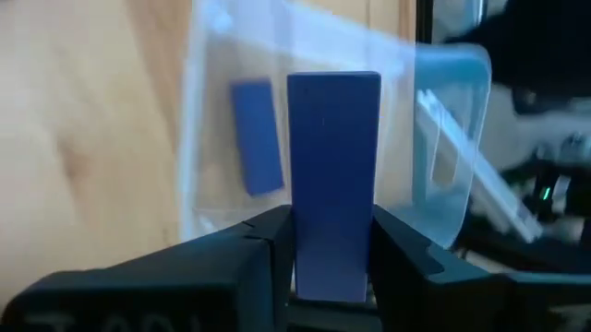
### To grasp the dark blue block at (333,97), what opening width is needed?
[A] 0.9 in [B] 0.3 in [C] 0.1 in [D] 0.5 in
A

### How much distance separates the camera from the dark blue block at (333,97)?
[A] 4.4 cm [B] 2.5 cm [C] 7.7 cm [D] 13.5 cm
C

